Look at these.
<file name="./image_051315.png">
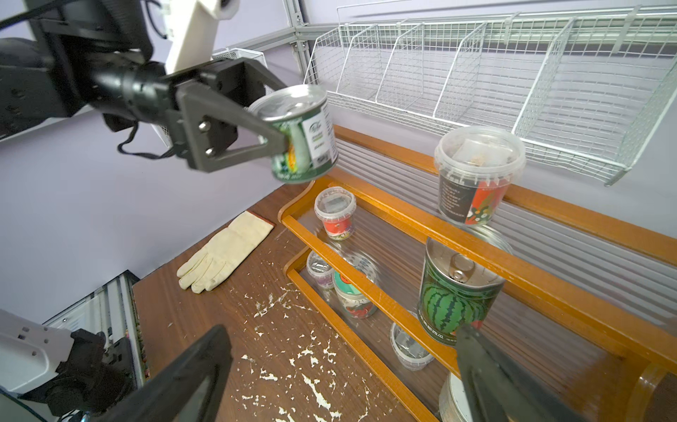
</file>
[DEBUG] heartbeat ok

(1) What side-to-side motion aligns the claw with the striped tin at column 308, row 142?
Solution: Left by 2.9 centimetres.
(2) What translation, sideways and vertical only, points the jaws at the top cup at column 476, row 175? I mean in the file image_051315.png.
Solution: Right by 10.6 centimetres, up by 2.4 centimetres.
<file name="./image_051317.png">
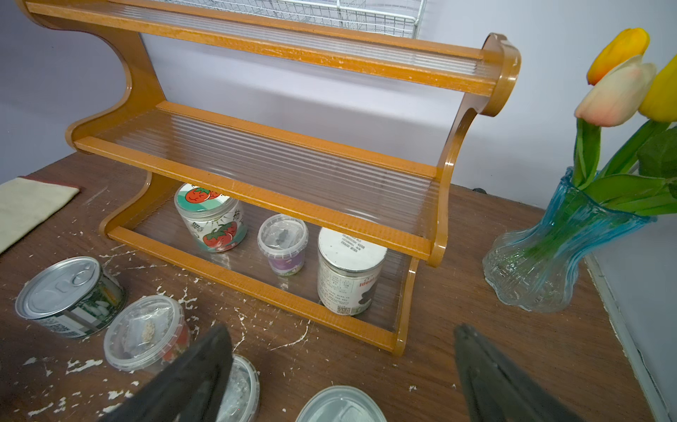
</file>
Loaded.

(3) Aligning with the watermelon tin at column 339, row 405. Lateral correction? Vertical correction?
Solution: Left by 0.2 centimetres, down by 11.9 centimetres.
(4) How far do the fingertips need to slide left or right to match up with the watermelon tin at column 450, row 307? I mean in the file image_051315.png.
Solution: Right by 10.6 centimetres.
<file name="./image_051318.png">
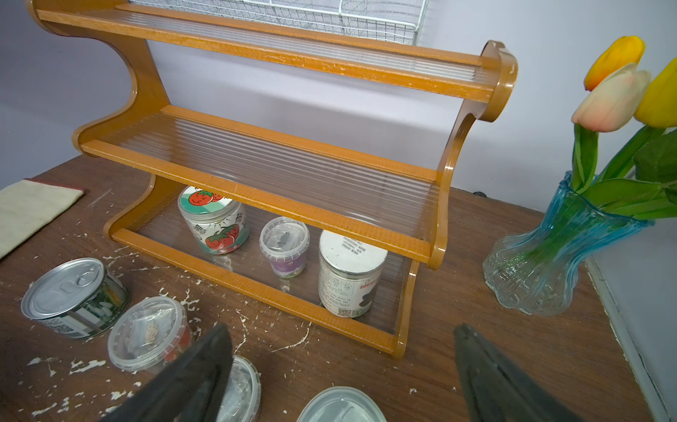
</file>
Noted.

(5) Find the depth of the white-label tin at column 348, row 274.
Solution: 26.2 centimetres.
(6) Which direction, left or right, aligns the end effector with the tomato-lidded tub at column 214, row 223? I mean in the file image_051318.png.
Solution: Left.
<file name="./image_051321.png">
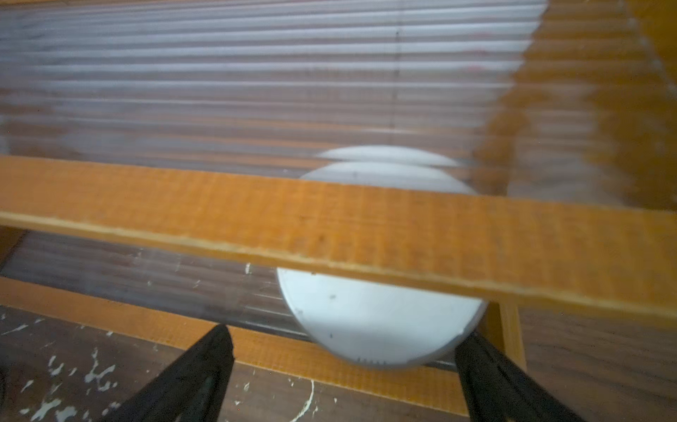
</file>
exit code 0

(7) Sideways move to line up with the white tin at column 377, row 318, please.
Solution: Right by 1.2 centimetres.
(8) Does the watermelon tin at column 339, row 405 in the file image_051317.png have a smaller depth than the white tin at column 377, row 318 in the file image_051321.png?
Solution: No.
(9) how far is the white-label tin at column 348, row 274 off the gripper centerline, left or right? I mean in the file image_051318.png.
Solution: Right by 0.8 centimetres.
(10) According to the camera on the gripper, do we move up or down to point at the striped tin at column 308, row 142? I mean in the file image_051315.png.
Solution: Up.
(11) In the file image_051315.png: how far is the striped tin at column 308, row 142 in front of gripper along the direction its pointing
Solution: 13.9 centimetres.
